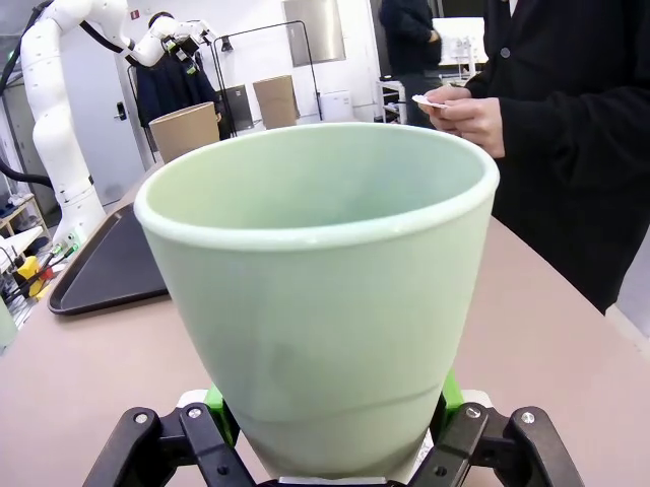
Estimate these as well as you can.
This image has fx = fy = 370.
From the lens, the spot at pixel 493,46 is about 18.8 inches away.
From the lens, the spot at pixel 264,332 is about 2.6 inches away.
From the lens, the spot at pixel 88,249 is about 19.1 inches away.
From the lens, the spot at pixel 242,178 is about 4.4 inches away.
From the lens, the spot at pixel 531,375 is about 8.0 inches away.
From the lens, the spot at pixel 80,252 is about 18.4 inches away.
